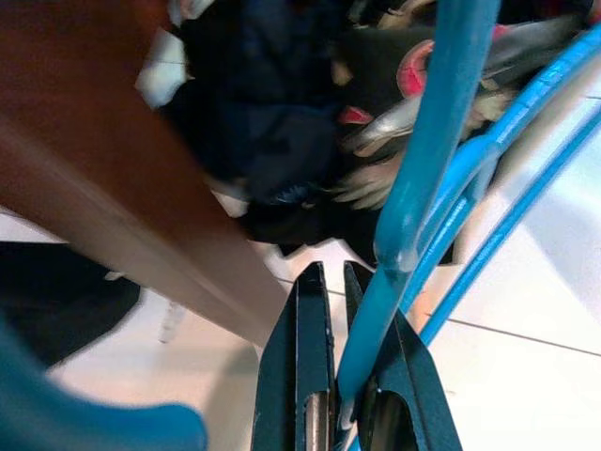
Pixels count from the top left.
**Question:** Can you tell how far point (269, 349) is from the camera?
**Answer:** 76 mm.

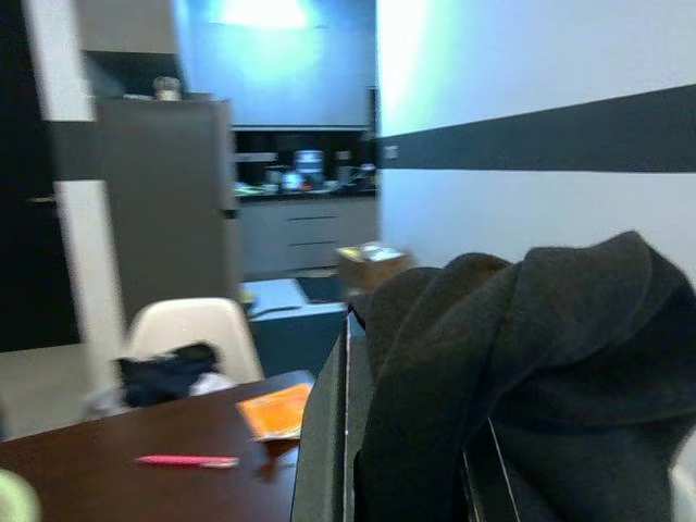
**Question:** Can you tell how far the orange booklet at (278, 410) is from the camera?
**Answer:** 790 mm.

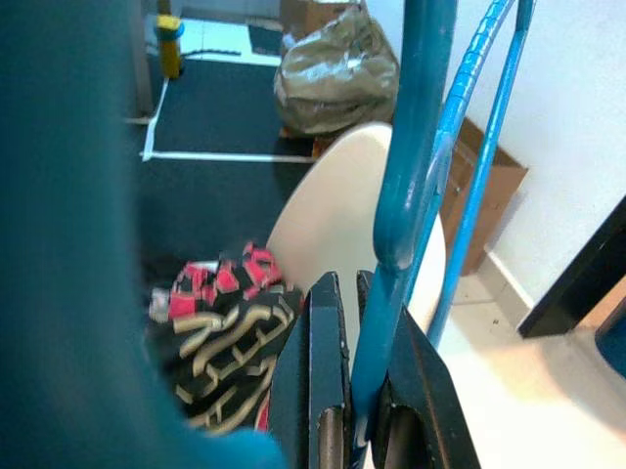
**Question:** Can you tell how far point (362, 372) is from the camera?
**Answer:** 72 mm.

